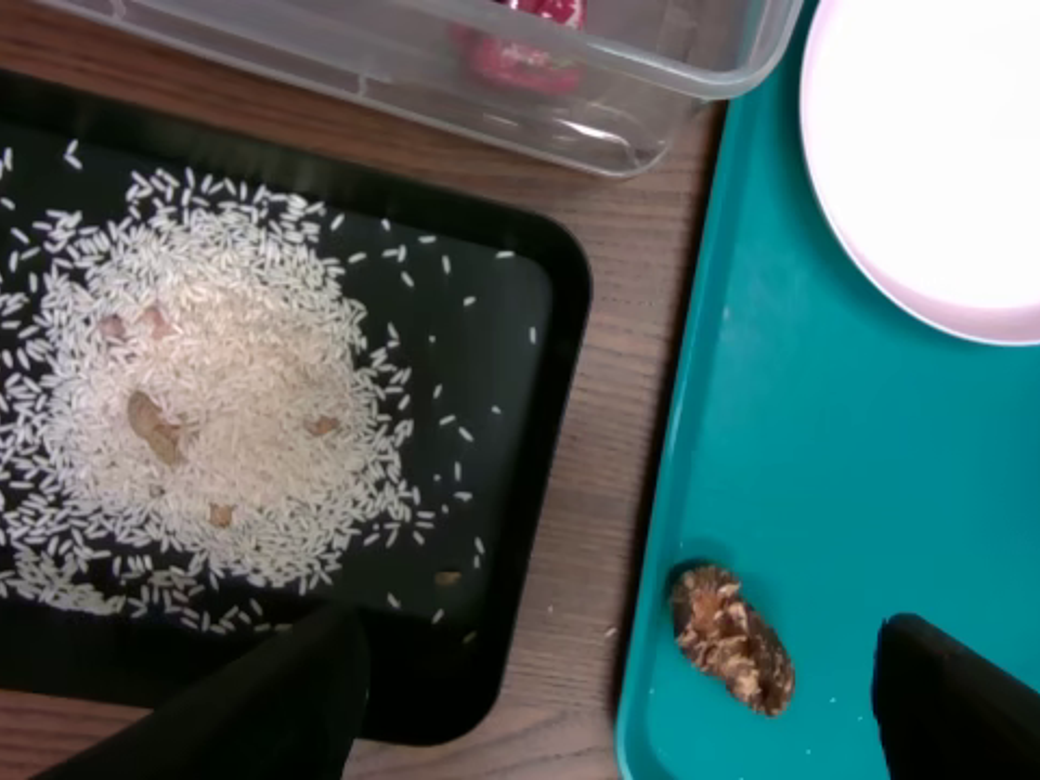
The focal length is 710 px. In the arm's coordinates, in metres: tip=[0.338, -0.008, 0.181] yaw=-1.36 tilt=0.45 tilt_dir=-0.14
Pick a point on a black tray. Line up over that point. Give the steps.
Black tray: pixel (22, 646)
Going straight down, the gripper lands at: (544, 465)
Offset right in the image ~ -0.182 m
Offset up in the image ~ -0.063 m
Image right, in the arm's axes = (cos(yaw), sin(yaw)) = (cos(-1.36), sin(-1.36)) = (0.209, -0.978)
Image up, in the arm's axes = (-sin(yaw), cos(yaw)) = (0.978, 0.209)
Move = offset right * image right + offset up * image up = -0.182 * (0.209, -0.978) + (-0.063) * (0.978, 0.209) = (-0.100, 0.165) m
New position = tip + move = (0.338, -0.008) + (-0.100, 0.165) = (0.238, 0.157) m
Distance to move = sqrt((-0.100)**2 + 0.165**2) = 0.193 m
Lined up before the move (within 0.02 m)? 0.193 >= 0.02, so no
